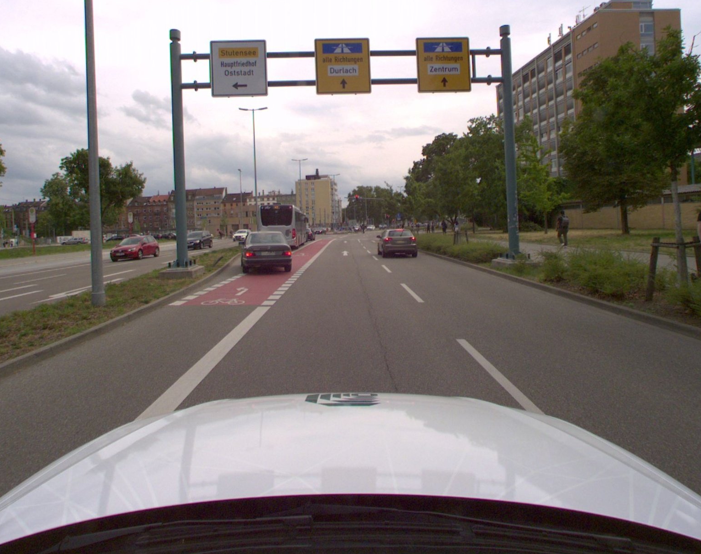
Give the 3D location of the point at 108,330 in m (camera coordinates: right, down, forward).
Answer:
(-3.63, 0.78, 6.64)

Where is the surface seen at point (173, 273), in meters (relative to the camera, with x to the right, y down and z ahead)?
(-5.29, -0.12, 13.13)

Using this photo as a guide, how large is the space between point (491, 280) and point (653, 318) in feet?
18.0

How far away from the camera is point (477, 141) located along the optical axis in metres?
46.5

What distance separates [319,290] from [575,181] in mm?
24086

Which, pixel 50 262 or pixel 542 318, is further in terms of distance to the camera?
pixel 50 262

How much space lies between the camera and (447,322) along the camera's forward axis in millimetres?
7062

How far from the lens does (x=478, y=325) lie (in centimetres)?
684

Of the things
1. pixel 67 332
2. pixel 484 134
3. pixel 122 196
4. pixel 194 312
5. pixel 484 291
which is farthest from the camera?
pixel 122 196

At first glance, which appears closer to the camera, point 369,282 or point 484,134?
point 369,282

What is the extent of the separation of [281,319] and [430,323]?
7.94 ft

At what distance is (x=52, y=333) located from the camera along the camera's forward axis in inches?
246

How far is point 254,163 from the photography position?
38.6 metres

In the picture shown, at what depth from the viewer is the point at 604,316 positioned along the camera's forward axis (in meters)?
7.40

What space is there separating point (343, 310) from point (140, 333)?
11.1ft

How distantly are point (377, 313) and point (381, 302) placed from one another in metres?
1.16

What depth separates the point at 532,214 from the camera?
54.4 metres

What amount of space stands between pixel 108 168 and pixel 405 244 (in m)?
41.6

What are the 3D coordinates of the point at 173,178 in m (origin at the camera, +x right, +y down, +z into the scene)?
(-5.53, -3.03, 13.37)

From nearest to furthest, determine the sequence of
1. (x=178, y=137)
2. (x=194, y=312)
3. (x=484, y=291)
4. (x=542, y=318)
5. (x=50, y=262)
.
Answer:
(x=542, y=318), (x=194, y=312), (x=484, y=291), (x=178, y=137), (x=50, y=262)

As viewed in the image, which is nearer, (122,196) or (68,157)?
(68,157)

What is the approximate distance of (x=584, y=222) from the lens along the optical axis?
46.7 metres

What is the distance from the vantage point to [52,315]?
7.72m
